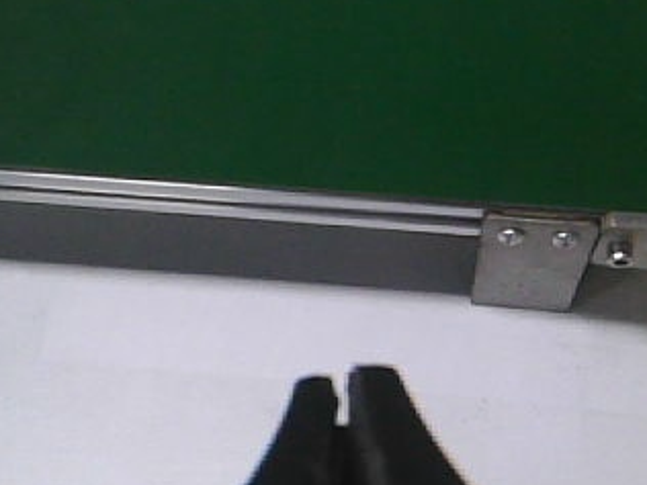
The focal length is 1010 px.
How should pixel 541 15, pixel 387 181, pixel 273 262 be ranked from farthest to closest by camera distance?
pixel 273 262, pixel 541 15, pixel 387 181

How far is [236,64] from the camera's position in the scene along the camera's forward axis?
31.5 cm

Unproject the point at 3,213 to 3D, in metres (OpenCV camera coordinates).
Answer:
(-0.103, -0.009, 0.327)

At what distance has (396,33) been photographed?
31.7 centimetres

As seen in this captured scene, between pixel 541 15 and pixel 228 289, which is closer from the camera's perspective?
pixel 541 15

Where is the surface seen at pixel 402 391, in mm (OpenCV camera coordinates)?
(8, 15, 106)

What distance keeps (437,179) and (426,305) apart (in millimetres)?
72

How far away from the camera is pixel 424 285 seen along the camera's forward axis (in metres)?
0.35

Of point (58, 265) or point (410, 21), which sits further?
point (58, 265)

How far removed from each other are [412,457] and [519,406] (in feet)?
0.83

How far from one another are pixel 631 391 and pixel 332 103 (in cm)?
13.8

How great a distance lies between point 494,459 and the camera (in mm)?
331

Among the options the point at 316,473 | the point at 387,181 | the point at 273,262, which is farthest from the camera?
the point at 273,262

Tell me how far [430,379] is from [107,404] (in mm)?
109

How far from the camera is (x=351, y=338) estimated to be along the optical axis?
35.0 centimetres

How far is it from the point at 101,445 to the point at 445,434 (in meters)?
0.11

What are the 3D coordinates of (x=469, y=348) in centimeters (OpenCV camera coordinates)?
(5.0, 3.6, 34.6)

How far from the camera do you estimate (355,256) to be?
33.1cm

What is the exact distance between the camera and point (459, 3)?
320mm

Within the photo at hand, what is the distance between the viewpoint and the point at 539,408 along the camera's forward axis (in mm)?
336

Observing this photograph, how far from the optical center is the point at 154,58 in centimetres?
31.8

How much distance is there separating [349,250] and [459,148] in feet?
0.17

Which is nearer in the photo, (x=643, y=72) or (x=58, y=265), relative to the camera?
(x=643, y=72)
